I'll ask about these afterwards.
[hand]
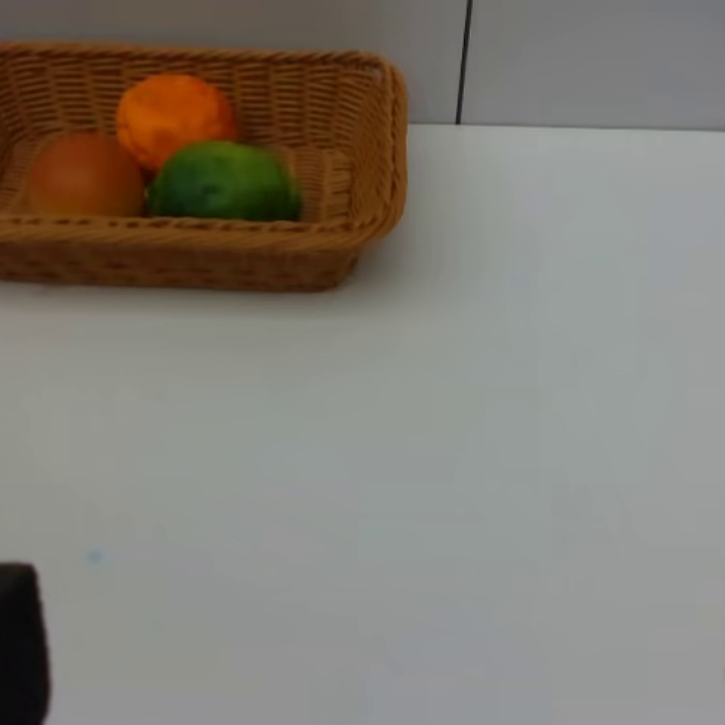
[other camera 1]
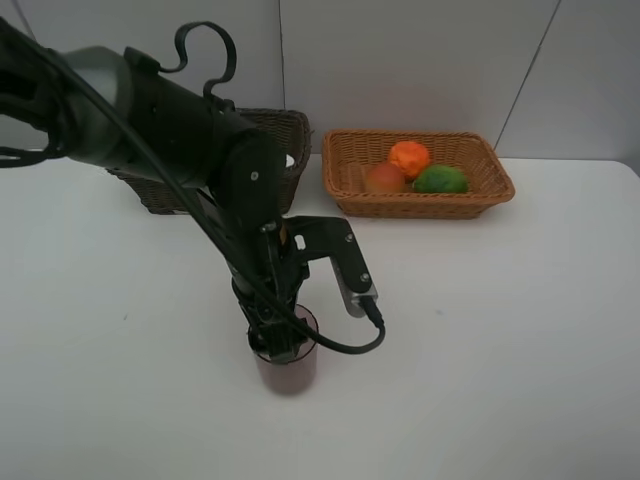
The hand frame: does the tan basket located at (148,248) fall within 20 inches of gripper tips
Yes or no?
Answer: yes
